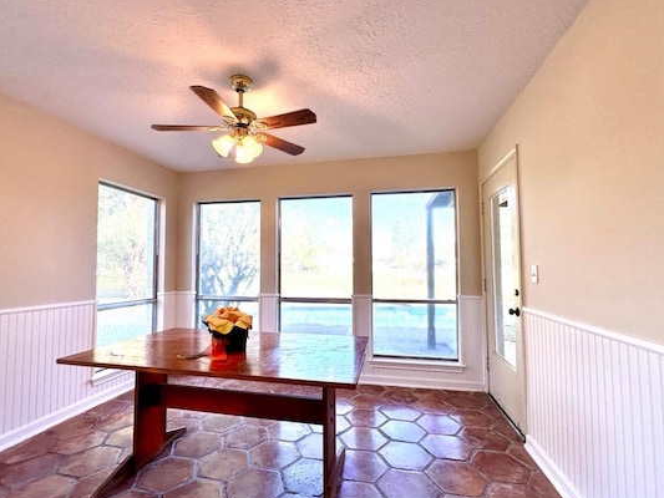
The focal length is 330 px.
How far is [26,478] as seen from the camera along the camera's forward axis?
1880 millimetres

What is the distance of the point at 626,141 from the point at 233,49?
196 centimetres

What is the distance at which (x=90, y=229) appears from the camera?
2979 millimetres

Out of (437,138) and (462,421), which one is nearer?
(462,421)

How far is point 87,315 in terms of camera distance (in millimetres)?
2922

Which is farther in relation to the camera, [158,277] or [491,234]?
[158,277]

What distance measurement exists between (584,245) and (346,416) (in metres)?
2.14

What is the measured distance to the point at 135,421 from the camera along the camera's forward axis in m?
2.00

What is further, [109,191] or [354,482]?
[109,191]

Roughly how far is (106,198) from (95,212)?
0.86 feet

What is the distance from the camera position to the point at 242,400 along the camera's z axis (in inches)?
78.4

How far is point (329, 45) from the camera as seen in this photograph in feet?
6.19

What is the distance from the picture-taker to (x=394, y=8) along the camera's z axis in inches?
64.6

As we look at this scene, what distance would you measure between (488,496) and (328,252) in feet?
8.57

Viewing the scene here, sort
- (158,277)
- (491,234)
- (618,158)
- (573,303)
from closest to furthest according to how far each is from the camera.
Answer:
1. (618,158)
2. (573,303)
3. (491,234)
4. (158,277)

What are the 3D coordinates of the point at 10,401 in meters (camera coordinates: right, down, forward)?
(-2.34, 1.11, 2.26)

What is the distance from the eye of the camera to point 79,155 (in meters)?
2.87

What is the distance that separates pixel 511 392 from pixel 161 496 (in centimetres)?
262

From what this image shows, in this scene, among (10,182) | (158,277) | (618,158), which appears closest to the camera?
(618,158)

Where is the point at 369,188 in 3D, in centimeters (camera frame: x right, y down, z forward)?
(41, -68, 379)

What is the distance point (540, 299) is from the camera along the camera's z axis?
2218mm

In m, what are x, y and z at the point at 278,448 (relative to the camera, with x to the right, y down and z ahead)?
(-0.39, 1.43, 2.31)

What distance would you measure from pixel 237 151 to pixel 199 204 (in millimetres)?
2366
